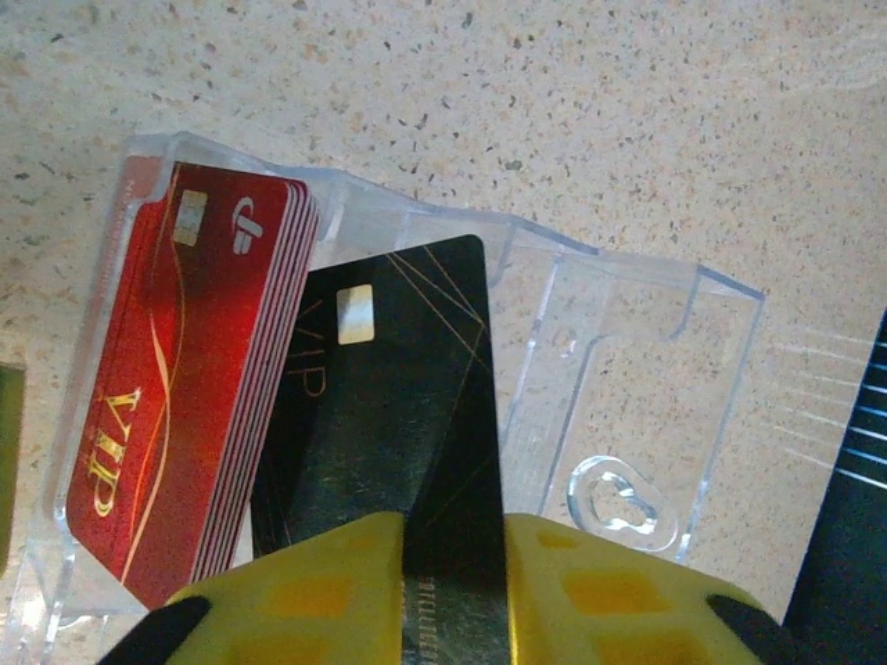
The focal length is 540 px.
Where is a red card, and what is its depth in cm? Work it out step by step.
Position in the image: (189, 366)
Edge pixels: (131, 591), (238, 174)
Size in pixels = sqrt((238 - 131)^2 + (591 - 174)^2) = 431 px
Actual size: about 8.4 cm
Distance = focal length * actual size / size in pixels = 540 * 8.4 / 431 = 10.5 cm
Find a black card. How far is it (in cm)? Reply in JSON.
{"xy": [383, 421], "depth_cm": 9.8}
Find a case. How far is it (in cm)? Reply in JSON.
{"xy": [620, 349], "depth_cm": 24.1}
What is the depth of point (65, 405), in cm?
12.7
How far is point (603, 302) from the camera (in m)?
0.228
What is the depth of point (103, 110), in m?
0.119
